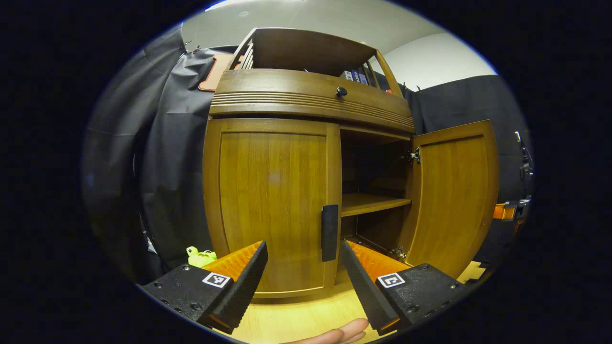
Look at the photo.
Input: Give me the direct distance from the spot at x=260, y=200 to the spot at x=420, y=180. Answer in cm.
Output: 41.8
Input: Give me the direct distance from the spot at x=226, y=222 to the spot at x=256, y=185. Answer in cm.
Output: 10.2
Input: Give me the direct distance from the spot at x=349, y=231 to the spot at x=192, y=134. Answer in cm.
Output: 90.7
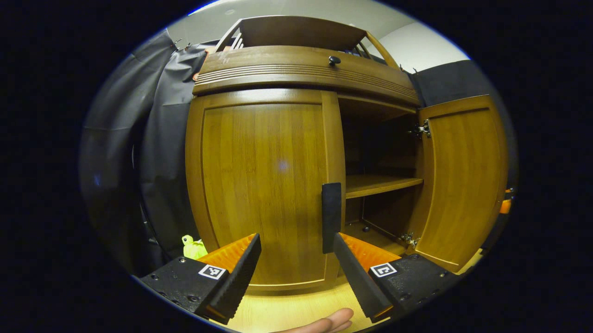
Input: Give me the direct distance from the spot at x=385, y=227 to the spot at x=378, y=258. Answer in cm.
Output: 53.4
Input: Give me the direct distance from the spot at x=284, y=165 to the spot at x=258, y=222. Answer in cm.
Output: 11.4
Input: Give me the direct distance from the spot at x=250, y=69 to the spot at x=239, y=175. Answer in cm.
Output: 21.9
